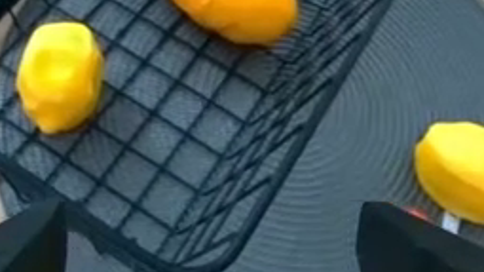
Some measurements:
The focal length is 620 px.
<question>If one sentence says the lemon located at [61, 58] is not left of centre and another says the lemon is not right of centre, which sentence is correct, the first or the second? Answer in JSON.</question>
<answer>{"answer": "the second"}</answer>
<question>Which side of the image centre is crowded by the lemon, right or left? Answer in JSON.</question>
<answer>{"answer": "left"}</answer>
